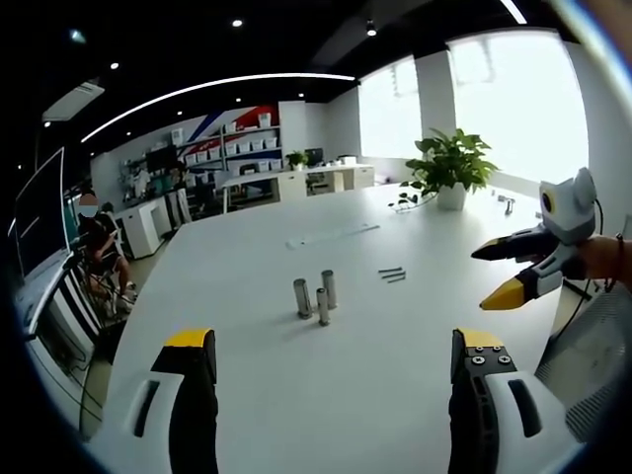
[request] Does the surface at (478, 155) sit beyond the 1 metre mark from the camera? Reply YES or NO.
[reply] NO
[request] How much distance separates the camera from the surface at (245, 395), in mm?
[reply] 184
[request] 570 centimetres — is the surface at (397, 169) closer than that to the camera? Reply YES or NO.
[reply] YES
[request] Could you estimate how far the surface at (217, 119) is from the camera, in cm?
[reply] 414.2
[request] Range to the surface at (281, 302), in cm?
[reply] 35.0
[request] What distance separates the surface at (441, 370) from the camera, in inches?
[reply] 7.6
